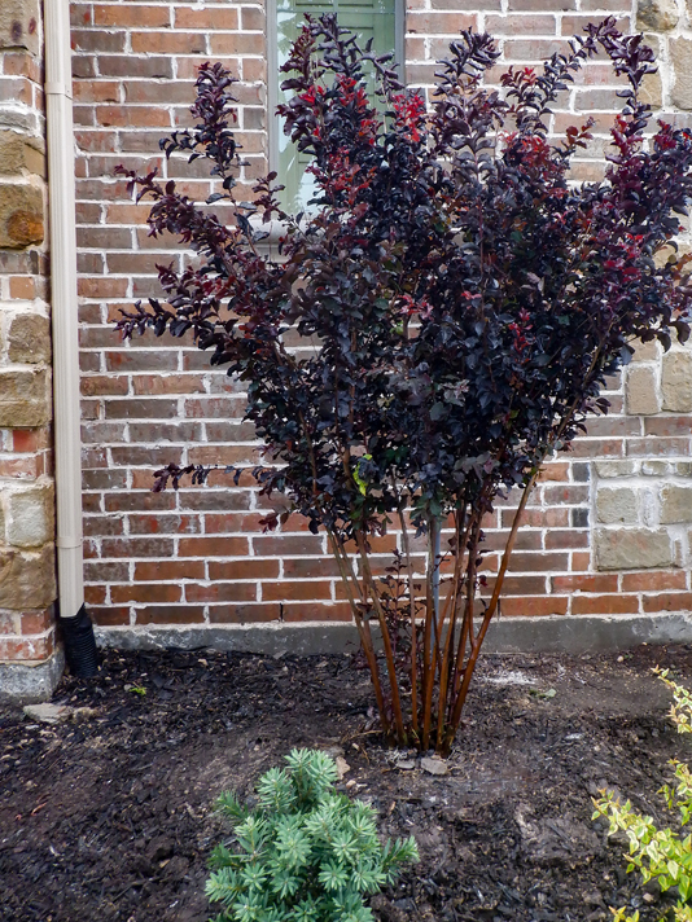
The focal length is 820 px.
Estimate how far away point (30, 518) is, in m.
2.811
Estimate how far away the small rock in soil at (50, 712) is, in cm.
276.4
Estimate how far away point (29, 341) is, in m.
2.781
